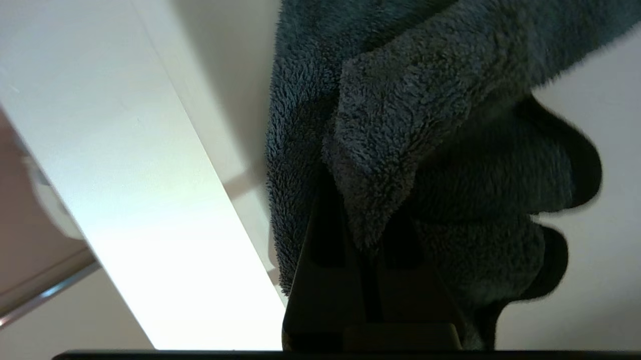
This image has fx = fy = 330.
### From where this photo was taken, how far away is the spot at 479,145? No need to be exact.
11 cm

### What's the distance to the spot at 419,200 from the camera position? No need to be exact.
11 cm

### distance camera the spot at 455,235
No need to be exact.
11 cm

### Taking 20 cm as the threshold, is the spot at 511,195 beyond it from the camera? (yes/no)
no

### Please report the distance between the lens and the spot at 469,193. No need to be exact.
11 cm

